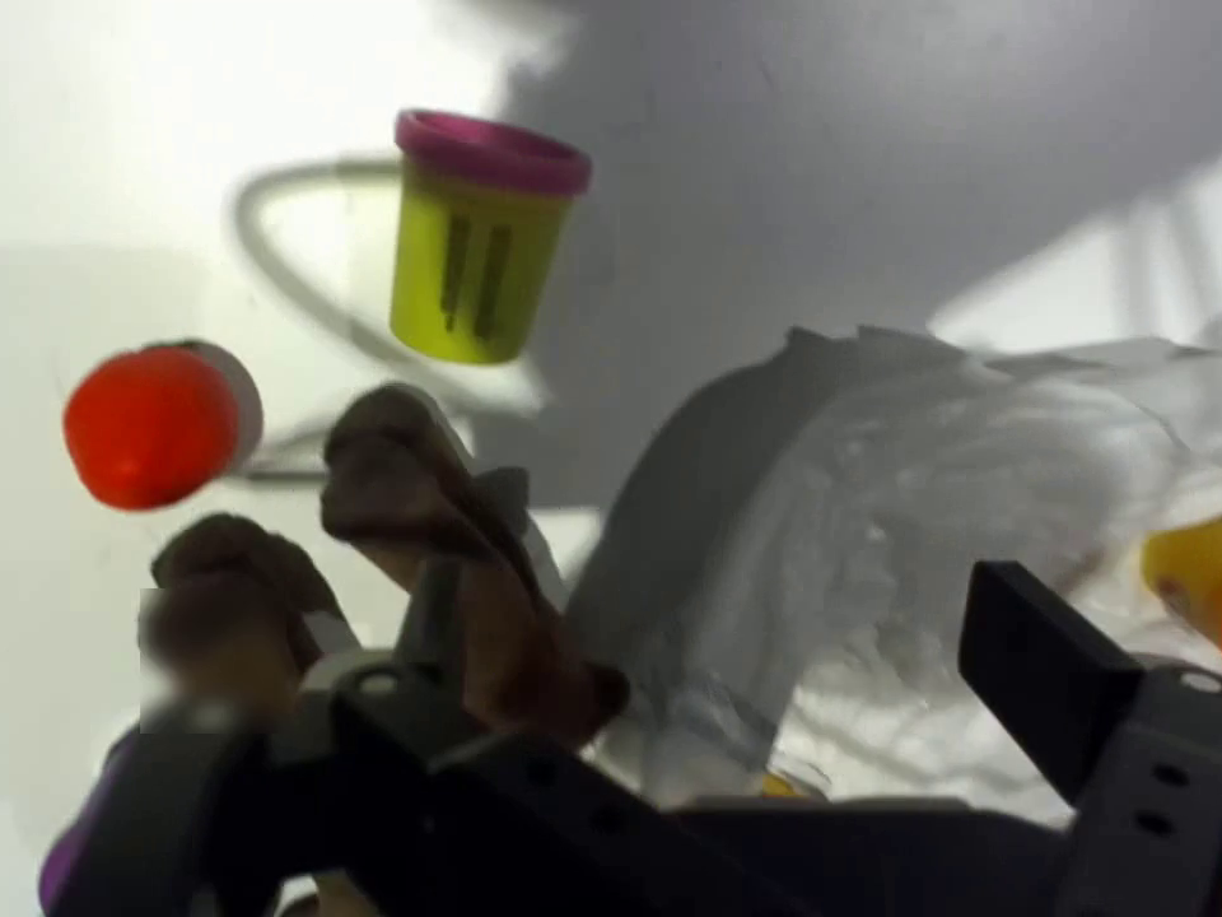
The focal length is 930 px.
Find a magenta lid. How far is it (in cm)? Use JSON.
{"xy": [495, 154], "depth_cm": 22.0}
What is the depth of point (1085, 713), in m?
0.127
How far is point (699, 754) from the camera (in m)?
0.273
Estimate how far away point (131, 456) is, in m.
0.243
